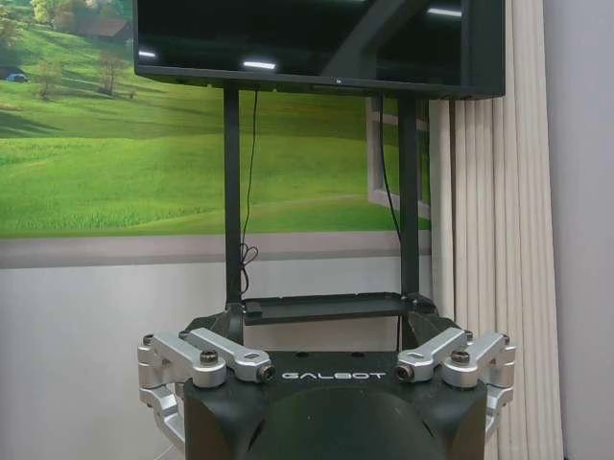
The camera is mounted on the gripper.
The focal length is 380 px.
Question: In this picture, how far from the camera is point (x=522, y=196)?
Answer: Estimated at 113.9 cm.

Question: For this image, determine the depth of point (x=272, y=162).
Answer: Looks like 116.7 cm.

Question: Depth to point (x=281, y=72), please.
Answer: Looks like 91.7 cm.

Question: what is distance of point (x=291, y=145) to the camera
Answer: Estimated at 117.5 cm.

